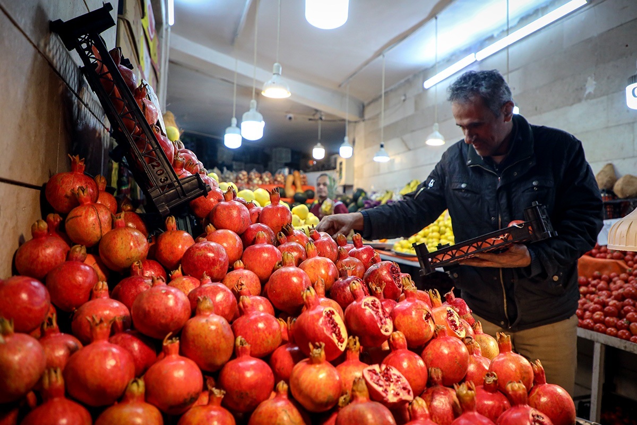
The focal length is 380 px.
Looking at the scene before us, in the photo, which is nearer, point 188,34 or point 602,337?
point 602,337

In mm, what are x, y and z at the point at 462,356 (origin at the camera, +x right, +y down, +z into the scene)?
(336, 334, 874)

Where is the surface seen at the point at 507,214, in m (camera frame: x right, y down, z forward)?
(1.09, 0.01, 2.16)

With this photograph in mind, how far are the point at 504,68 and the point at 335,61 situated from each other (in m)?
3.40

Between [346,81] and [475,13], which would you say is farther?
[346,81]

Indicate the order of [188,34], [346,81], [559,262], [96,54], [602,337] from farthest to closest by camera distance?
[346,81] > [188,34] > [602,337] > [559,262] > [96,54]

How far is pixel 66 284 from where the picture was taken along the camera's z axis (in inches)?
34.0

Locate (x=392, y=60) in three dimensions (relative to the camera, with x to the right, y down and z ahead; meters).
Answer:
(1.54, -3.16, 7.79)

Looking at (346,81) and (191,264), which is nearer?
(191,264)

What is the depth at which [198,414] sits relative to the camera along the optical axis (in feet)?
2.36

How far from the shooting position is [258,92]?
10102mm

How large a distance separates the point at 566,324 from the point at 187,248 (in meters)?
2.11

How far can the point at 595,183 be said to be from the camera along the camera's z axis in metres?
2.10

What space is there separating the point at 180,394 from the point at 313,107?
31.9ft

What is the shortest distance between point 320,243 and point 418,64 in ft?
25.3

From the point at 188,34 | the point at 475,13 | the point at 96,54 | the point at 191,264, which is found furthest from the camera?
the point at 188,34

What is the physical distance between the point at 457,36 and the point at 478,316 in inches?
231

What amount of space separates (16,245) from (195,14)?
21.9 ft

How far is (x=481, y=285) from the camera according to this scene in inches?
86.3

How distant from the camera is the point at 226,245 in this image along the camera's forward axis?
114 cm

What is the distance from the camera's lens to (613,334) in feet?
9.36

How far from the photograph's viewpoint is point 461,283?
229 cm

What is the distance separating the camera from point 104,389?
2.19 feet
